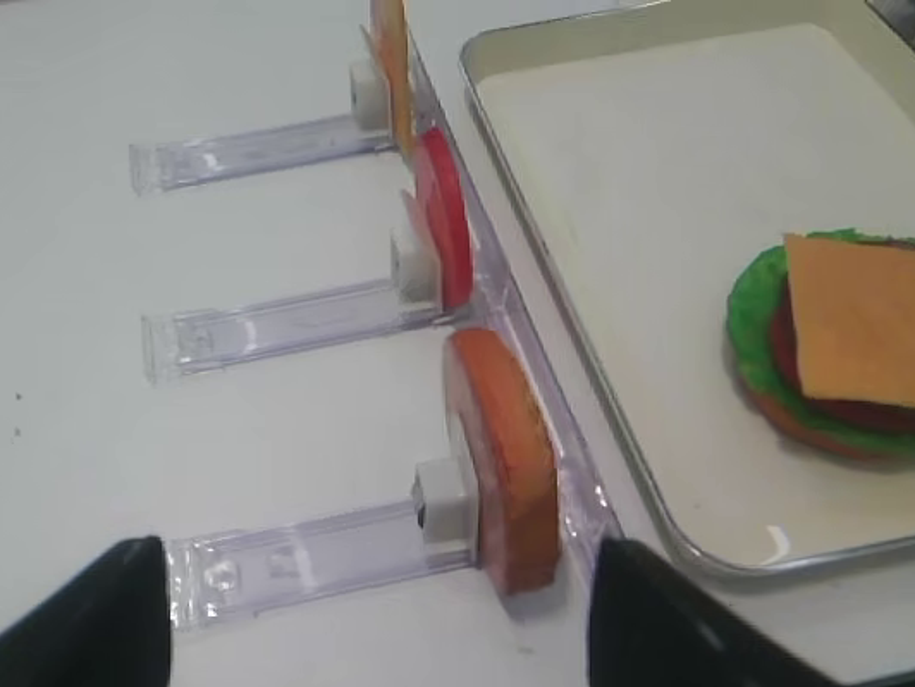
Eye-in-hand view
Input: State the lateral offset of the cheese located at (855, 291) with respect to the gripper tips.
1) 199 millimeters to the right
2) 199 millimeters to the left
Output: 1) 199 millimeters to the right
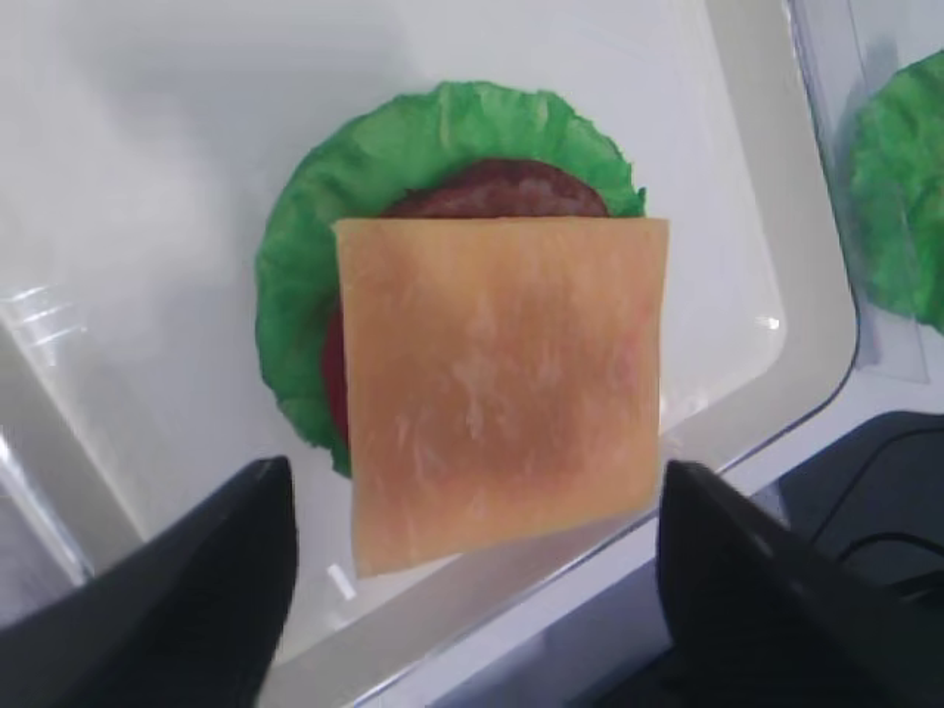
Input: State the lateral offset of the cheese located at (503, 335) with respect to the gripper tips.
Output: 7 millimeters to the right
